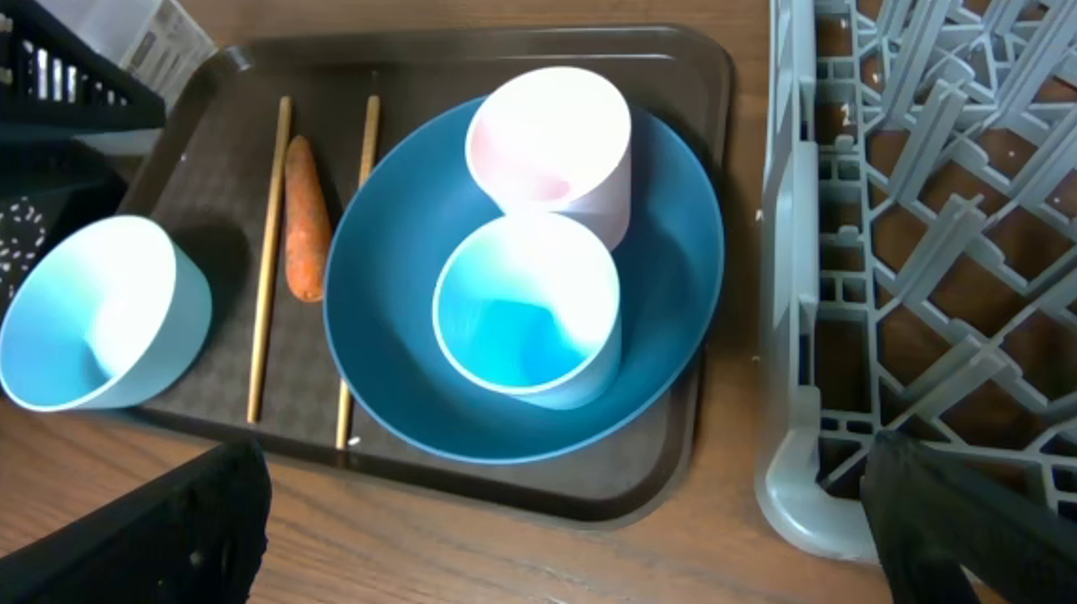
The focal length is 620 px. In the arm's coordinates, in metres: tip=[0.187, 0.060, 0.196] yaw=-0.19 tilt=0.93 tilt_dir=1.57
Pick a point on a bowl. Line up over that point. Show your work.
Bowl: pixel (106, 321)
Going straight down, the gripper lands at: (665, 547)
Error right in the picture ≈ -0.349 m
Error up in the picture ≈ 0.135 m
Picture right, in the arm's axes = (cos(yaw), sin(yaw)) = (cos(-0.19), sin(-0.19)) = (0.982, -0.189)
Picture up, in the arm's axes = (-sin(yaw), cos(yaw)) = (0.189, 0.982)
Move = error right * picture right + error up * picture up = -0.349 * (0.982, -0.189) + 0.135 * (0.189, 0.982) = (-0.317, 0.199) m
Target = tip + move = (0.187, 0.060) + (-0.317, 0.199) = (-0.130, 0.259) m
Distance to move = sqrt((-0.317)^2 + 0.199^2) = 0.374 m
Lined up before moving (within 0.02 m)? 0.374 >= 0.02, so no
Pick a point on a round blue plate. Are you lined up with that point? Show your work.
Round blue plate: pixel (420, 206)
Going straight down, the gripper lands at: (665, 547)
Error right in the picture ≈ -0.123 m
Error up in the picture ≈ 0.178 m
Picture right, in the arm's axes = (cos(yaw), sin(yaw)) = (cos(-0.19), sin(-0.19)) = (0.982, -0.189)
Picture up, in the arm's axes = (-sin(yaw), cos(yaw)) = (0.189, 0.982)
Move = error right * picture right + error up * picture up = -0.123 * (0.982, -0.189) + 0.178 * (0.189, 0.982) = (-0.087, 0.198) m
Target = tip + move = (0.187, 0.060) + (-0.087, 0.198) = (0.100, 0.258) m
Distance to move = sqrt((-0.087)^2 + 0.198^2) = 0.216 m
Lined up (within 0.02 m)? 0.216 >= 0.02, so no
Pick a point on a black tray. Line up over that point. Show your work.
Black tray: pixel (199, 189)
Going straight down, the gripper lands at: (665, 547)
Error right in the picture ≈ -0.310 m
Error up in the picture ≈ 0.234 m
Picture right, in the arm's axes = (cos(yaw), sin(yaw)) = (cos(-0.19), sin(-0.19)) = (0.982, -0.189)
Picture up, in the arm's axes = (-sin(yaw), cos(yaw)) = (0.189, 0.982)
Move = error right * picture right + error up * picture up = -0.310 * (0.982, -0.189) + 0.234 * (0.189, 0.982) = (-0.260, 0.288) m
Target = tip + move = (0.187, 0.060) + (-0.260, 0.288) = (-0.073, 0.348) m
Distance to move = sqrt((-0.260)^2 + 0.288^2) = 0.388 m
Lined up before moving (within 0.02 m)? 0.388 >= 0.02, so no
